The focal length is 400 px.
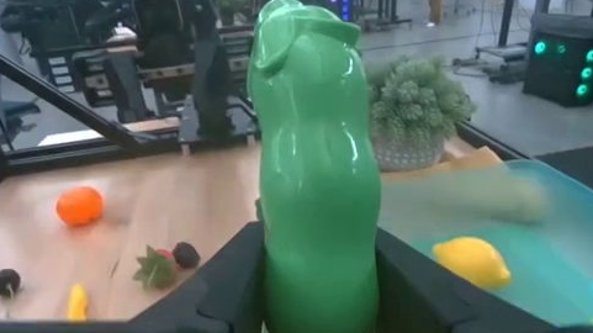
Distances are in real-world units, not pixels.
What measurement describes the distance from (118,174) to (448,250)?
47.8cm

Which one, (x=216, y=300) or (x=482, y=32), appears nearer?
(x=216, y=300)

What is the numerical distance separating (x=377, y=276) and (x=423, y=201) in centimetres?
32.2

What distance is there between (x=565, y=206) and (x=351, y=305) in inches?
15.03

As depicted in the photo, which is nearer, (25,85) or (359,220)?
(359,220)

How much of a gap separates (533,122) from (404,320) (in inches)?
134.33

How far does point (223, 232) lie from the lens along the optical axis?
1.441 ft

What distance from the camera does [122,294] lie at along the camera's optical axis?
1.172 feet

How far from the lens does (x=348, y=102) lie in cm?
9.0

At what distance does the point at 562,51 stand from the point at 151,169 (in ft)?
11.925

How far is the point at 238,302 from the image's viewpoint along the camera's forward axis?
0.064 meters

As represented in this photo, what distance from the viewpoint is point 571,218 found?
14.91 inches

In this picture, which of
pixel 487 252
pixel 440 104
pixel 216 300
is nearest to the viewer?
pixel 216 300

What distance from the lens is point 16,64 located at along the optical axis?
1.831ft

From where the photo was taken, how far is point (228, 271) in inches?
2.95

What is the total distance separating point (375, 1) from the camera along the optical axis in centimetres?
520.0

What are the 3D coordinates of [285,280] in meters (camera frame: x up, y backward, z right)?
(-0.025, -0.086, -0.002)

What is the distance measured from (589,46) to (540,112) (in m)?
0.564

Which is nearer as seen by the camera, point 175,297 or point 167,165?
point 175,297

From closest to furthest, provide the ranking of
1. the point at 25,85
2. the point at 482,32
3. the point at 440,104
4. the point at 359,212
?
the point at 359,212, the point at 440,104, the point at 25,85, the point at 482,32

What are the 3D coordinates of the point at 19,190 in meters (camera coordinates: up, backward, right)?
(-0.035, -0.564, -0.412)

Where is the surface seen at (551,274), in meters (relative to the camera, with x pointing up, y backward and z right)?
(-0.093, -0.351, 0.220)

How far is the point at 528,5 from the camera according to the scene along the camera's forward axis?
12.798ft
